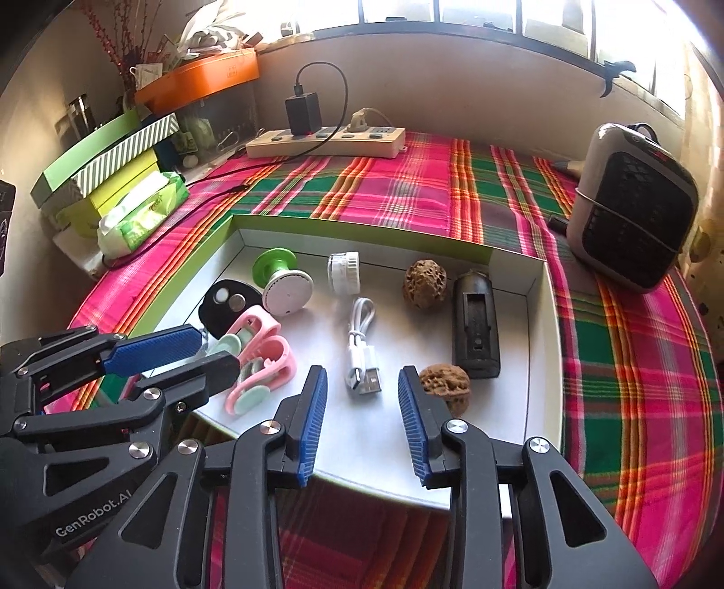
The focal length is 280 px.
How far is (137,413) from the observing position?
0.214 feet

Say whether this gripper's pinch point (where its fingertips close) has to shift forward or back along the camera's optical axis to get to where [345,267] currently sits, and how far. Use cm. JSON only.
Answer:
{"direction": "forward", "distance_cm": 3.9}

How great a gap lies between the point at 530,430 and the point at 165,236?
39.0 centimetres

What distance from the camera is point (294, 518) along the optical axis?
103 mm

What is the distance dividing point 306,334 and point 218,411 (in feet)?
0.240

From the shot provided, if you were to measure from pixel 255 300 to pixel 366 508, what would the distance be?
0.436ft

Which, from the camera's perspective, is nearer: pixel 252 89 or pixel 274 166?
pixel 274 166

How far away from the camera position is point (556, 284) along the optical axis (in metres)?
0.181

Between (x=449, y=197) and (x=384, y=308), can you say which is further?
(x=449, y=197)

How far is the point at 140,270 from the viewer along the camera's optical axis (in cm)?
23.7

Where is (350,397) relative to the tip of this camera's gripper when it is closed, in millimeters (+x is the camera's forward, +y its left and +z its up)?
(13, 6, -13)

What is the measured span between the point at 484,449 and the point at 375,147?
14.26 inches

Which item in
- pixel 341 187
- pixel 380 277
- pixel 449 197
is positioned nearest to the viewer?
pixel 380 277

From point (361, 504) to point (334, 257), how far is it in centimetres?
14.1

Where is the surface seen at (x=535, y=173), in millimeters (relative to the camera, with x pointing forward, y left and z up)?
(311, -254, 189)

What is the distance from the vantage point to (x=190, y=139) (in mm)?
402

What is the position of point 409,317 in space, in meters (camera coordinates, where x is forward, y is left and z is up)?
(0.171, -0.031, -0.008)

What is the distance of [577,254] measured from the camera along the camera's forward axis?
0.189m

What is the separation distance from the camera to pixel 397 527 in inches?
3.89

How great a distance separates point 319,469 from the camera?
0.119 m

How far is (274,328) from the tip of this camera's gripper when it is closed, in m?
0.058

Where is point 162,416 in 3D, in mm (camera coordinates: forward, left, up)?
(74, 69, -39)

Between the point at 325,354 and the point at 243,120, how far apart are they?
22.28 inches

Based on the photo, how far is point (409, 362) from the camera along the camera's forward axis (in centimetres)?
15.2

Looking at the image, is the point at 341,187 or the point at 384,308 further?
the point at 341,187

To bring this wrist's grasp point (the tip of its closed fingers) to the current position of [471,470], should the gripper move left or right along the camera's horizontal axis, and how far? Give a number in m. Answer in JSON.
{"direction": "right", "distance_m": 0.028}

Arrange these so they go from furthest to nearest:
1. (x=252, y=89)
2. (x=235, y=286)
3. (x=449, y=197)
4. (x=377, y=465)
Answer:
(x=252, y=89)
(x=449, y=197)
(x=235, y=286)
(x=377, y=465)
